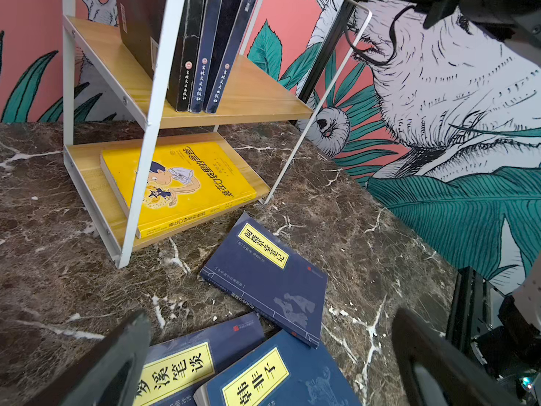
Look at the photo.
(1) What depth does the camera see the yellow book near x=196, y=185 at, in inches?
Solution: Approximately 16.1 in
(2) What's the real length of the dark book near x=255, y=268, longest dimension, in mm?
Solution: Approximately 184 mm
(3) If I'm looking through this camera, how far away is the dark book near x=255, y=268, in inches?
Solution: Approximately 15.3 in
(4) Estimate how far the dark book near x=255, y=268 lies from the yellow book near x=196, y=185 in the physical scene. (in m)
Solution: Approximately 0.157 m
